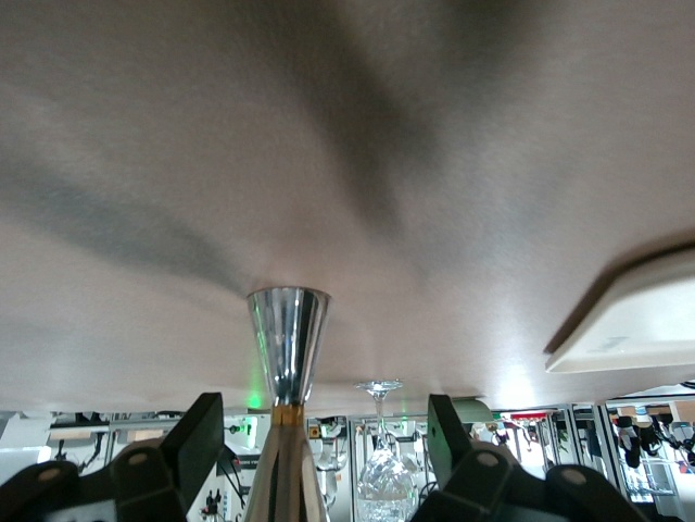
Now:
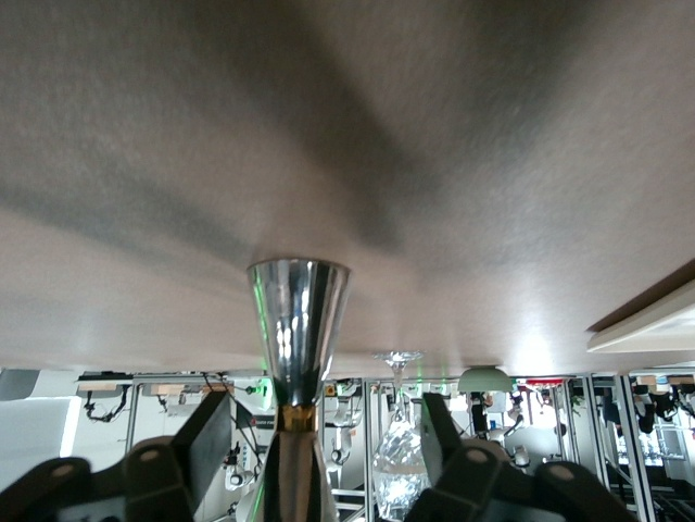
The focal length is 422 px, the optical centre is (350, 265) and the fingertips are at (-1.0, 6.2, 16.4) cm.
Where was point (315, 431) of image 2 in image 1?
[304, 430]
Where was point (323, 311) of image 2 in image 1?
[308, 330]
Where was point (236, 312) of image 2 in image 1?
[229, 340]
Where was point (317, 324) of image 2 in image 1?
[304, 339]
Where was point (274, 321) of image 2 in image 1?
[268, 337]
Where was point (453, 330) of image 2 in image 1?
[430, 354]
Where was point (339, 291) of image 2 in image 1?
[321, 314]
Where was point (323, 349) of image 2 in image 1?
[309, 359]
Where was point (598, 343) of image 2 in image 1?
[554, 360]
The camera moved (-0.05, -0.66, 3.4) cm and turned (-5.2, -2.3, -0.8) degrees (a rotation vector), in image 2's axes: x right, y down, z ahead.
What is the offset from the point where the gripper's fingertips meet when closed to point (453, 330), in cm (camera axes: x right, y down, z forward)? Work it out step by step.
Same point in image 1: (430, 354)
Lens distortion: small
Without the rotation = (430, 354) rotated by (5.2, 2.3, 0.8) degrees = (445, 316)
Shift in y = 316 - 330 = -14 px
Pixels from centre = 316 - 265 = 51 px
Depth = (focal length * move down - pixels from centre * move ahead) / shift = (422 * (-0.66) - 51 * 3.4) / (-14) = (-278.52 - 173.4) / (-14) = -451.92 / (-14) = 32.3 cm
Right of the camera = (x - centre x) * depth / focal length = (453 - 350) * 32.3 / 422 = 7.9 cm
Down from the camera = (y - centre y) * depth / focal length = (330 - 265) * 32.3 / 422 = 5.0 cm
From the fingertips = (right, down, depth) - fingertips = (7.9, 5.0, 32.3) - (-1.0, 6.2, 16.4) = (8.9, -1.2, 15.9) cm
Would the fingertips close on that exact spot? no
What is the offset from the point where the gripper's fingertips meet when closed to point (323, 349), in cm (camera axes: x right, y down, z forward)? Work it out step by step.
Same point in image 1: (309, 359)
Lens distortion: small
Without the rotation = (309, 359) rotated by (5.2, 2.3, 0.8) degrees = (326, 319)
Shift in y = 319 - 349 = -30 px
Pixels from centre = 319 - 265 = 54 px
Depth = (focal length * move down - pixels from centre * move ahead) / shift = (422 * (-0.66) - 54 * 3.4) / (-30) = (-278.52 - 183.6) / (-30) = -462.12 / (-30) = 15.4 cm
Right of the camera = (x - centre x) * depth / focal length = (323 - 350) * 15.4 / 422 = -1.0 cm
Down from the camera = (y - centre y) * depth / focal length = (349 - 265) * 15.4 / 422 = 3.1 cm
From the fingertips = (right, down, depth) - fingertips = (-1.0, 3.1, 15.4) - (-1.0, 6.2, 16.4) = (0.0, -3.1, -1.0) cm
Would the fingertips close on that exact spot? no
